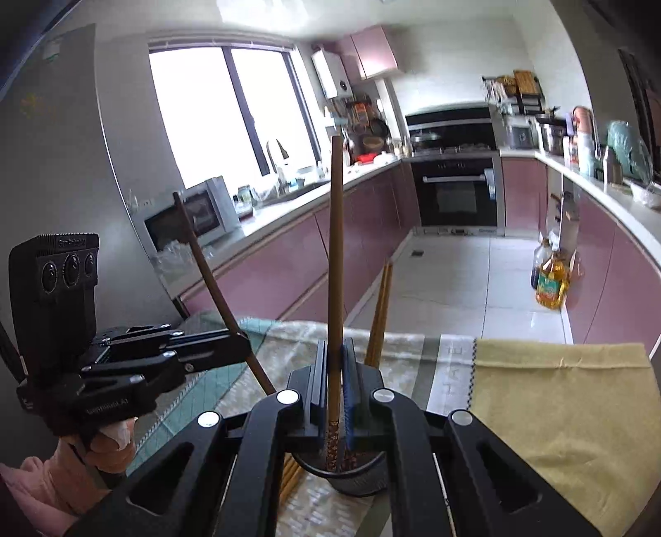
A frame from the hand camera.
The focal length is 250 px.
Is there an oven in this image?
Yes

Range to the spot at (457, 250)?
1923 mm

